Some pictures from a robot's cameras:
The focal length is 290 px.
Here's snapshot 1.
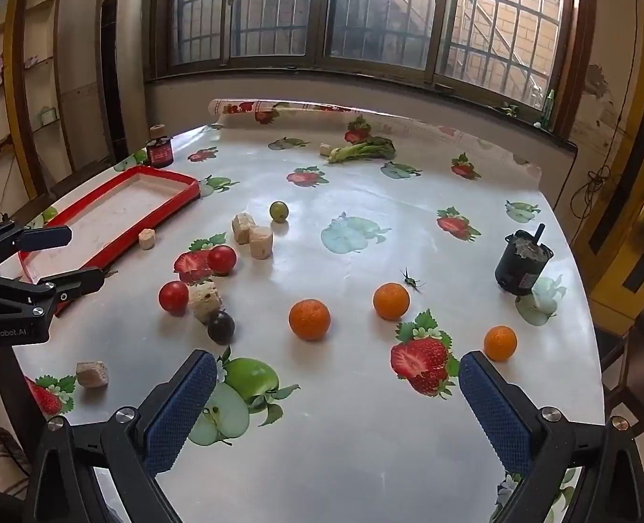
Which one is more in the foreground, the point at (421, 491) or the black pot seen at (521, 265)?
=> the point at (421, 491)
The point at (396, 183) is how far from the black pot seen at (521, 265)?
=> roughly 0.286 m
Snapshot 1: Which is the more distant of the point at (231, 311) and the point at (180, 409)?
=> the point at (231, 311)
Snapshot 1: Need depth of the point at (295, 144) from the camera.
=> roughly 0.638 m
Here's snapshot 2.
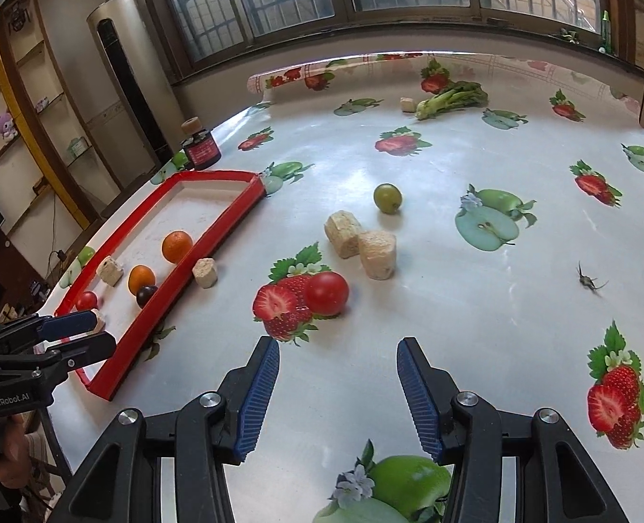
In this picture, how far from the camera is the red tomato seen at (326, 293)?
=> roughly 0.198 m
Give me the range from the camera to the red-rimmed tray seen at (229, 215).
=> roughly 0.294 m
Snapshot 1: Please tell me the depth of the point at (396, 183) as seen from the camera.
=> roughly 0.511 m
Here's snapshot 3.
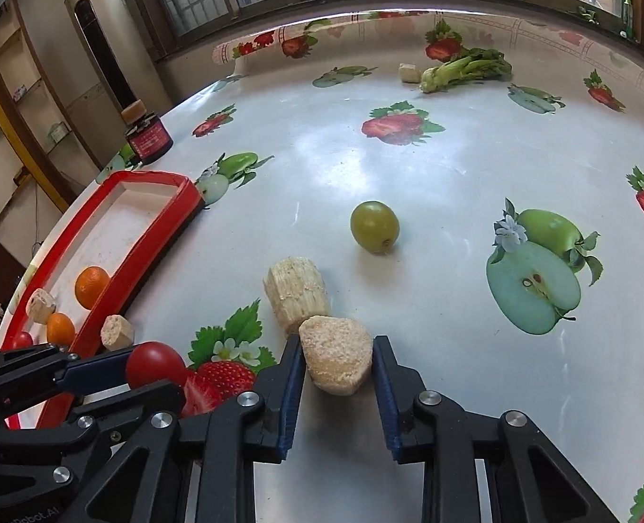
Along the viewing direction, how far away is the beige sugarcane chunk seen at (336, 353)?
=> roughly 0.104 m
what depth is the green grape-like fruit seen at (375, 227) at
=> roughly 0.146 m
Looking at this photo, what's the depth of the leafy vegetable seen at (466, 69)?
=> roughly 0.265 m
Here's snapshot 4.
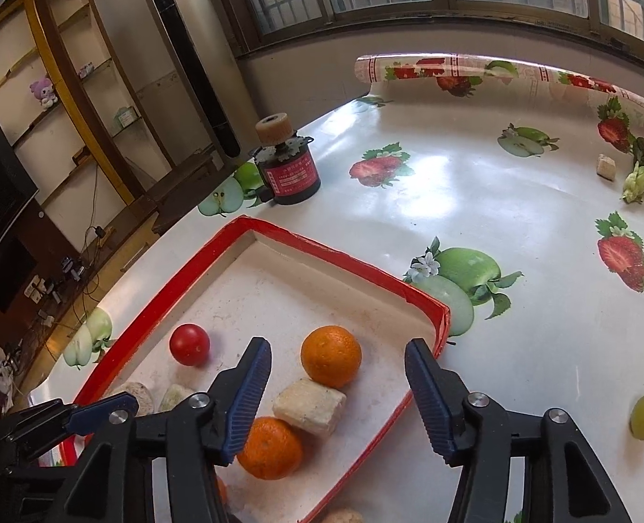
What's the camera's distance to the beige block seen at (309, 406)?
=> roughly 0.132 m
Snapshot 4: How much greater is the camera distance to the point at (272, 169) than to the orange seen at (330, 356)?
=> roughly 0.128 m
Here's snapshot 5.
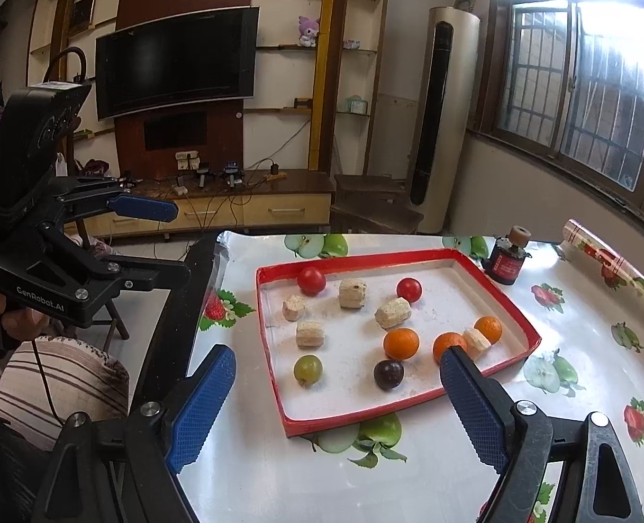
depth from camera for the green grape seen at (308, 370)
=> roughly 0.241 m
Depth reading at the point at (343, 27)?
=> roughly 1.499 m
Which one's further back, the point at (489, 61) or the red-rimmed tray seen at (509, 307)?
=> the point at (489, 61)
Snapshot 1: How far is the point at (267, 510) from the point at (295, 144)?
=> roughly 0.663 m
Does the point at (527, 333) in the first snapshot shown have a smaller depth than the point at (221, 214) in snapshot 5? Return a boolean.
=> true
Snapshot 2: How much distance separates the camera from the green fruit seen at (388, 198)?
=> roughly 0.253 m
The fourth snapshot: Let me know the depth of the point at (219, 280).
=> roughly 0.256 m
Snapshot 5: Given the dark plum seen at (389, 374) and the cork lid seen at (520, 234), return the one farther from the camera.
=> the cork lid
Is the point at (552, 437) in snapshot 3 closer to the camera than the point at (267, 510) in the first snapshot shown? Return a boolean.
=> true
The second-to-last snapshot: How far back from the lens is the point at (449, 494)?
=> roughly 0.103 m
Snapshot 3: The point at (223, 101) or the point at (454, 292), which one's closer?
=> the point at (454, 292)
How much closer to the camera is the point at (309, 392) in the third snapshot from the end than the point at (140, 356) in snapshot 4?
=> 0.093 m
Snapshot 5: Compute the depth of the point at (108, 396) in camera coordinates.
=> roughly 0.376 m
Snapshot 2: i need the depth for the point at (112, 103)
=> roughly 1.539 m
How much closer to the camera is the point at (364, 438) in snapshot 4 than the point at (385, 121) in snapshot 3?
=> 0.110 m
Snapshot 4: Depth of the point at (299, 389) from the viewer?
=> roughly 0.141 m
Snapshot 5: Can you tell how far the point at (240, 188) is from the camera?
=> roughly 1.805 m
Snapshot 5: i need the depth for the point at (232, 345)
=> roughly 0.279 m
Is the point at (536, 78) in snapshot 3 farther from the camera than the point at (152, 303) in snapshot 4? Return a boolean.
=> true
